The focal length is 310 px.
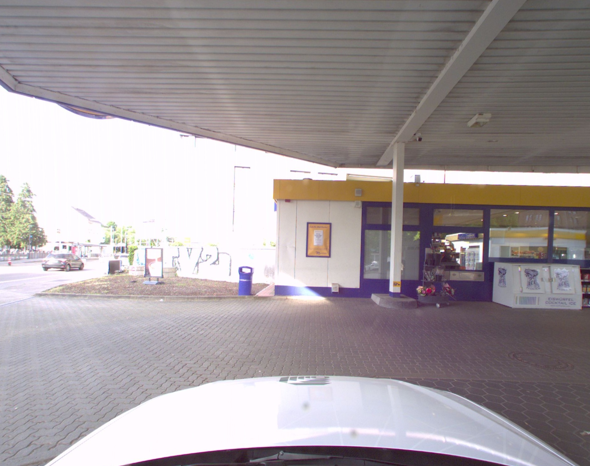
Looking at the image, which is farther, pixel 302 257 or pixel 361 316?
pixel 302 257

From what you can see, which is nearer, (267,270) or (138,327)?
(138,327)

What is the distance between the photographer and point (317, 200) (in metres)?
9.45

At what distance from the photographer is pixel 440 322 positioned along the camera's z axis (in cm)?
636

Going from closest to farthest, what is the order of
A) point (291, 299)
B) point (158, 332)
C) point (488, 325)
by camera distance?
point (158, 332) → point (488, 325) → point (291, 299)

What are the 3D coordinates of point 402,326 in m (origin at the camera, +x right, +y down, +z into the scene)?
(2.21, 1.90, 6.09)

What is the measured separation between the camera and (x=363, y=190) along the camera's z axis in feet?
30.5

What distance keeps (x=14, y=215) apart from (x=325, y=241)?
8005cm

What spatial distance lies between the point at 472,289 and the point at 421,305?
2251 millimetres

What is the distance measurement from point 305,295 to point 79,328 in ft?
18.5

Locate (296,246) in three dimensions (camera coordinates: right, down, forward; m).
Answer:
(0.07, 0.43, 9.37)

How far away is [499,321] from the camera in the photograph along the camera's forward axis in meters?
6.55

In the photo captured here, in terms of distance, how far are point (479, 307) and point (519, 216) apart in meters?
5.21

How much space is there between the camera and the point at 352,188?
9.35 meters

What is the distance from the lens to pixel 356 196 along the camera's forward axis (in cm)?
921

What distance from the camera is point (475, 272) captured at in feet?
29.7

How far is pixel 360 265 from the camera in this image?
9270 millimetres

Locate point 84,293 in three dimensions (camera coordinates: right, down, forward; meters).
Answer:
(-7.41, 2.12, 10.75)

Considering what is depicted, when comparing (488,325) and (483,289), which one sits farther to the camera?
(483,289)

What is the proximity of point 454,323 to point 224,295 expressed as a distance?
6372mm

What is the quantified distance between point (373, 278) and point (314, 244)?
2083mm

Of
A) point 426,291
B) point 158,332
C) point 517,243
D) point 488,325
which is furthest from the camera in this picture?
point 517,243

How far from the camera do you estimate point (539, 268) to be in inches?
319
